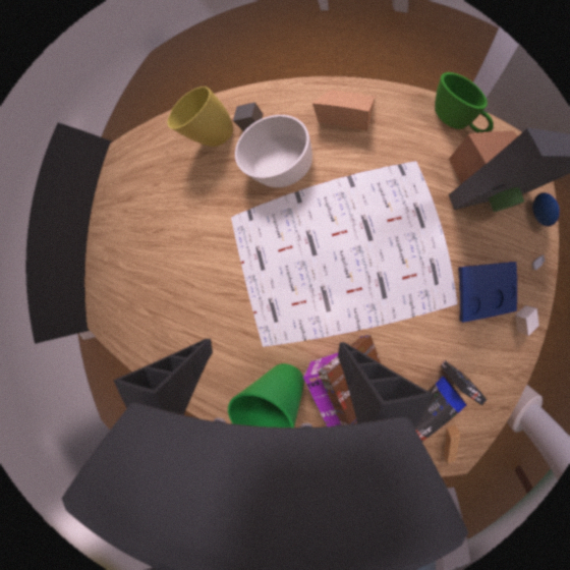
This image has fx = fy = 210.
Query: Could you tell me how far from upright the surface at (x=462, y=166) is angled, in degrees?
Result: 0°.
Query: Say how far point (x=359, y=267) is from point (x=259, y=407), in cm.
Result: 24.0 cm.
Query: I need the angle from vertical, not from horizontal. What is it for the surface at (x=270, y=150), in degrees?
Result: 90°.
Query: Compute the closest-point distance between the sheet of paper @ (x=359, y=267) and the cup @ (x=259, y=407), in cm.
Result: 3.2 cm.
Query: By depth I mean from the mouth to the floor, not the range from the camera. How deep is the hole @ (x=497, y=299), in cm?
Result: 0.6 cm.
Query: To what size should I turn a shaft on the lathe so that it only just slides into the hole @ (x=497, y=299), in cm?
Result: 2.8 cm.
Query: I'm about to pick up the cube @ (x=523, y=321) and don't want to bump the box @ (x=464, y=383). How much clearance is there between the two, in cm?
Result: 12.4 cm.
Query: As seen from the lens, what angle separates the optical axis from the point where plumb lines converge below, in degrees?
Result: 18°.
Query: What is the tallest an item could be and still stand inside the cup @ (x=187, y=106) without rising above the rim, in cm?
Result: 9.7 cm.
